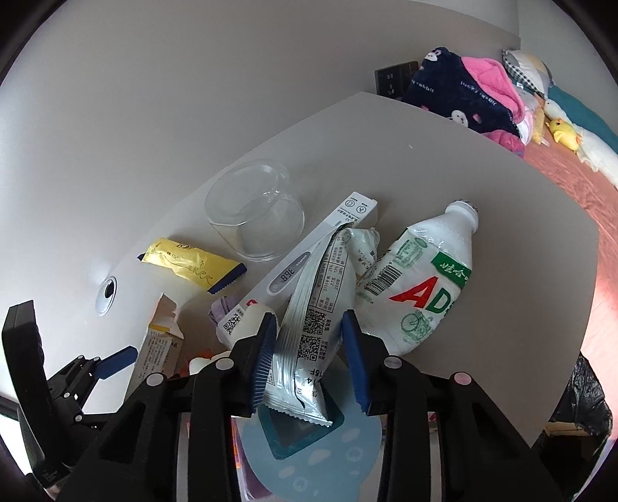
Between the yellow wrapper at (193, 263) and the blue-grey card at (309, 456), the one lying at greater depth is the yellow wrapper.
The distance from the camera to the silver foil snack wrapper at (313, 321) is 12 centimetres.
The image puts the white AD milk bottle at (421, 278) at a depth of 15 centimetres.
